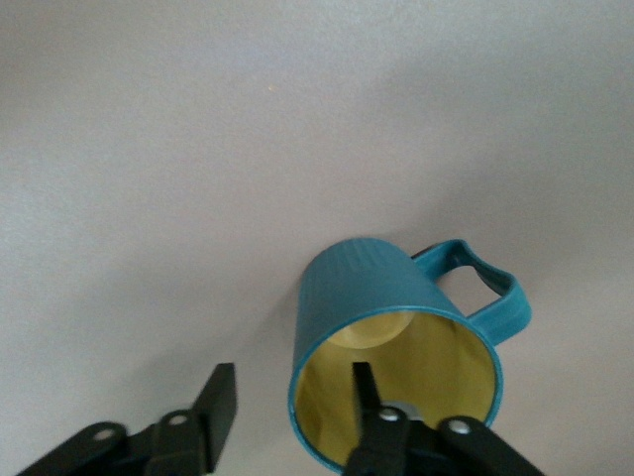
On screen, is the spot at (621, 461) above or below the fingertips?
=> below
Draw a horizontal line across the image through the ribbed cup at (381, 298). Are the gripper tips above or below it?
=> below
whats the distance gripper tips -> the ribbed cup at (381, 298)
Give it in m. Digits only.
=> 0.053
